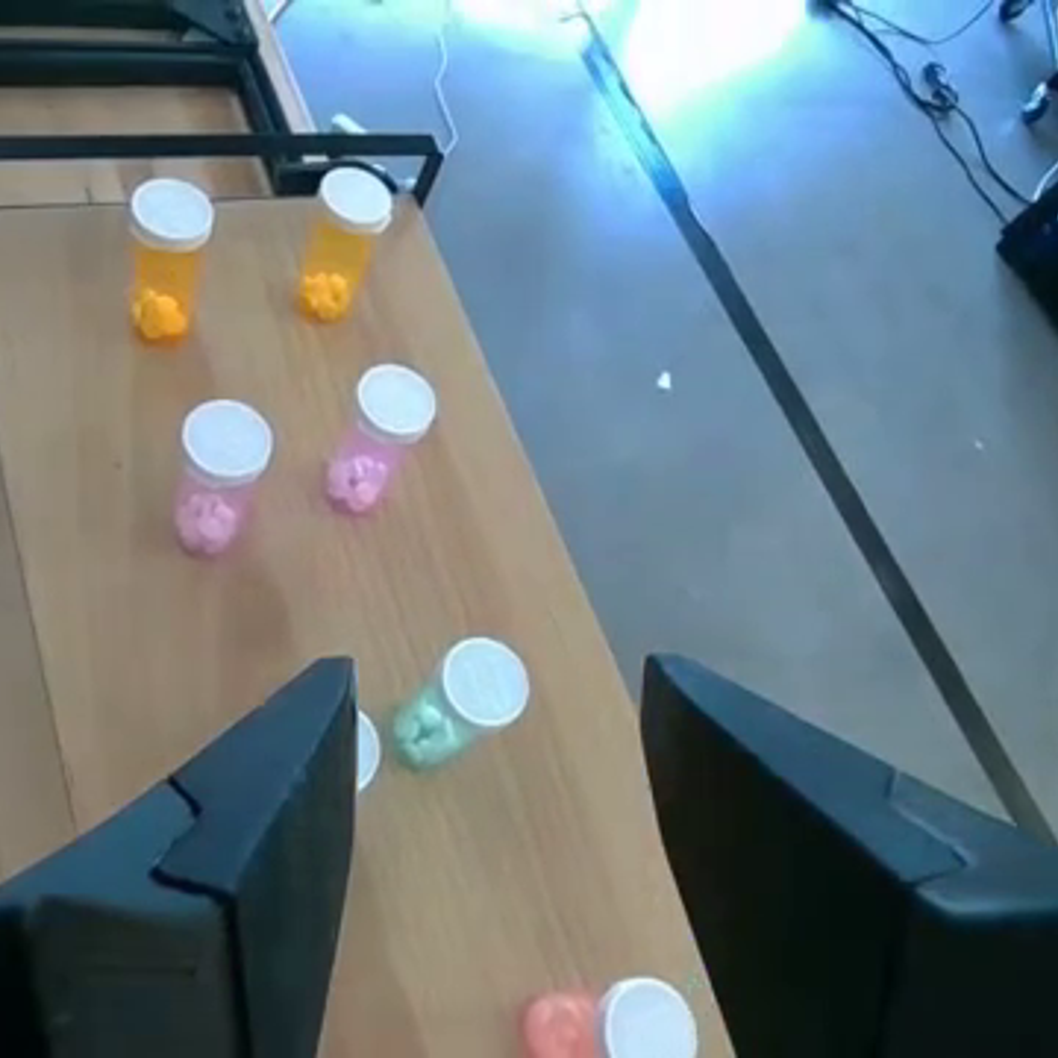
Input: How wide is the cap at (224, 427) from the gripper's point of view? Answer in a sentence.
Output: Edge to edge, the cap at (224, 427) spans 2.5 centimetres.
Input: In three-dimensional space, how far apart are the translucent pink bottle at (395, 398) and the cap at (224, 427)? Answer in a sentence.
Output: A string stretched from the translucent pink bottle at (395, 398) to the cap at (224, 427) would measure 5.7 centimetres.
